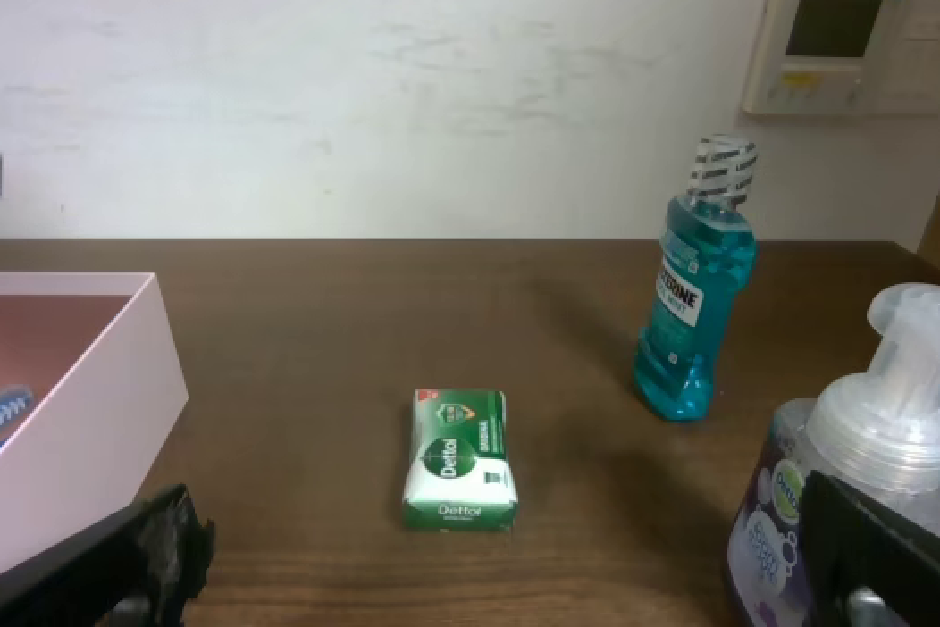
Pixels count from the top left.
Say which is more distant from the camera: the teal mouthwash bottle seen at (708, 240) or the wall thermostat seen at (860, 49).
The wall thermostat is further.
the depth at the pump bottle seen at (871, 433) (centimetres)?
About 19.3 cm.
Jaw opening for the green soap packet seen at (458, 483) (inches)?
That'd be about 1.9 in.
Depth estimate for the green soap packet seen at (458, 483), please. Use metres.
Its depth is about 0.289 m.
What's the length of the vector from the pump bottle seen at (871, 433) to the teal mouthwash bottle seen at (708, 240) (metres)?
Just about 0.157 m.
